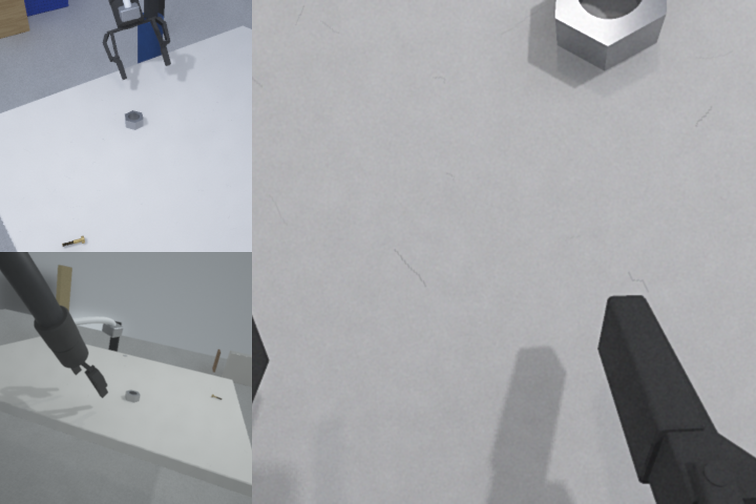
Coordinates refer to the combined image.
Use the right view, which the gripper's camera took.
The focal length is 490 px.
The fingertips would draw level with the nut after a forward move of 3.2 inches.
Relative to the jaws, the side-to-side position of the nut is 2.4 inches right.
